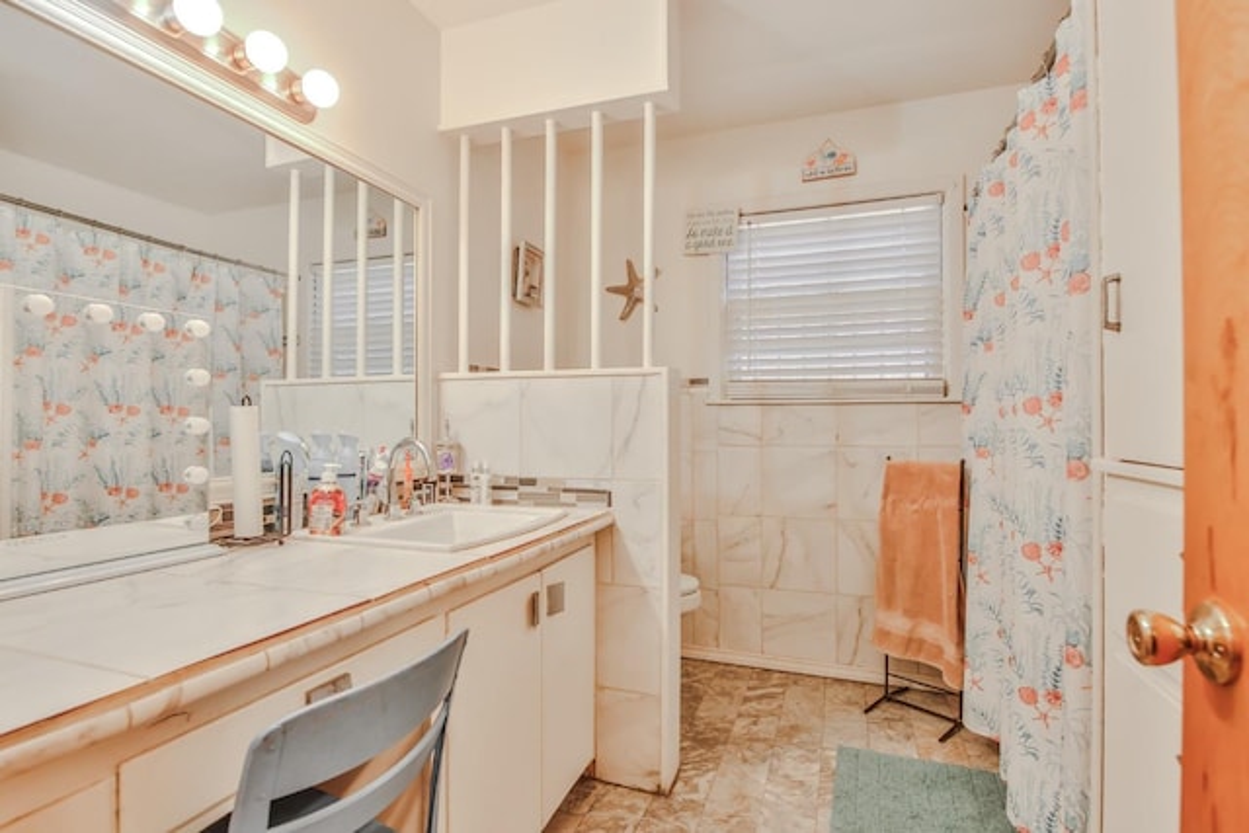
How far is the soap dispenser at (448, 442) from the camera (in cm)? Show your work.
Opposite edges: (446, 417), (449, 474)
Actual span ≈ 19.0 cm
Span in pixels = √((449 - 446)² + (474 - 417)²) = 57 px
Focal length ≈ 580 px
Depth = focal length · actual span / span in pixels = 580 · 19.0 / 57 = 193.3 cm
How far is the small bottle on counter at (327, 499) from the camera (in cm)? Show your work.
Opposite edges: (329, 464), (329, 535)
Actual span ≈ 17.1 cm
Span in pixels = 535 - 464 = 71 px
Depth = focal length · actual span / span in pixels = 580 · 17.1 / 71 = 139.7 cm
